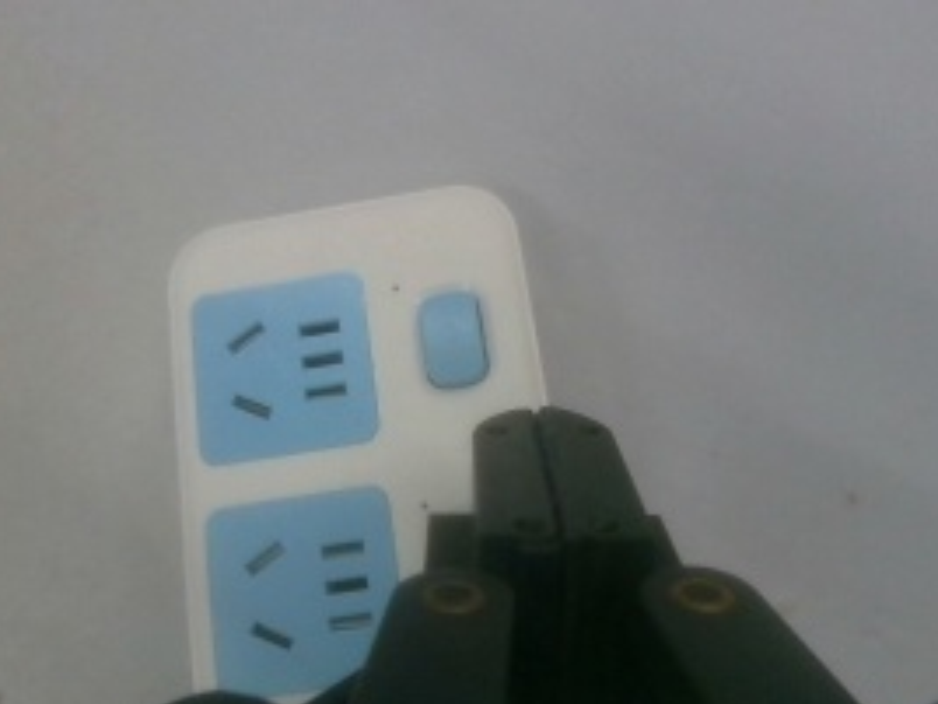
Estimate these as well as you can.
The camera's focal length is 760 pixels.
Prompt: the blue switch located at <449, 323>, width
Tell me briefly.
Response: 0.4 inches, roughly.

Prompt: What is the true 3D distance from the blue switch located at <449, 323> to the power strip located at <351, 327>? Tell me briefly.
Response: It comes to 0.7 inches.

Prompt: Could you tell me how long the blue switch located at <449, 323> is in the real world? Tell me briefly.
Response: 0.7 inches or so.

